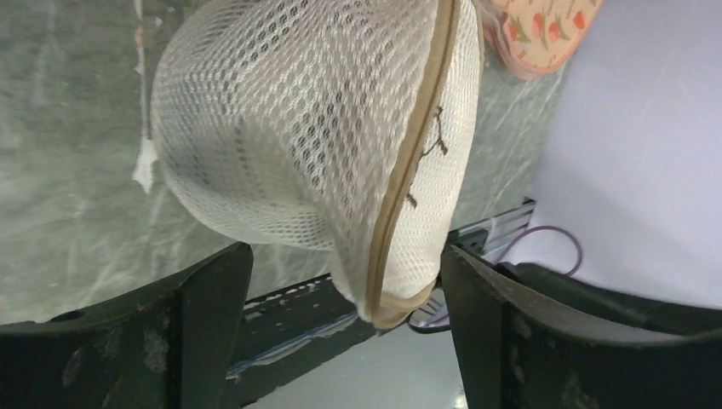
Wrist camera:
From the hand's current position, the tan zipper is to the right.
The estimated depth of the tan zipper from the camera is 10.9 cm.
